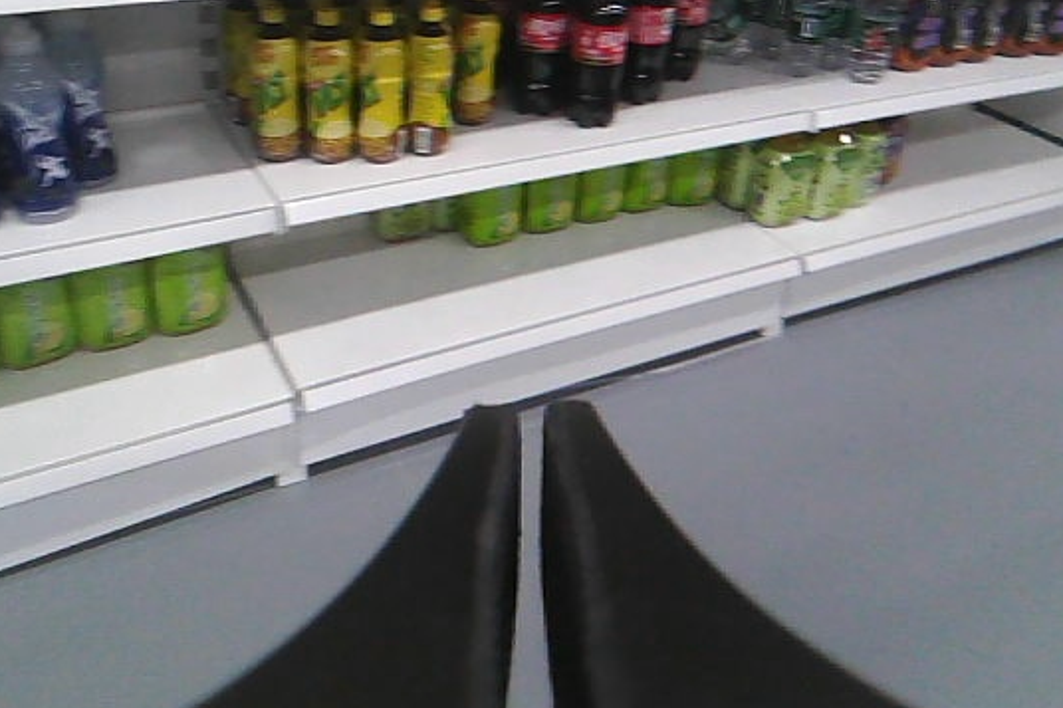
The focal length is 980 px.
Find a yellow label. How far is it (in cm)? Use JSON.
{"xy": [274, 54], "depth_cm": 121.5}
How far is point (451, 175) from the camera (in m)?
1.307
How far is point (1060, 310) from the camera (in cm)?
191.0
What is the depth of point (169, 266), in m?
1.331
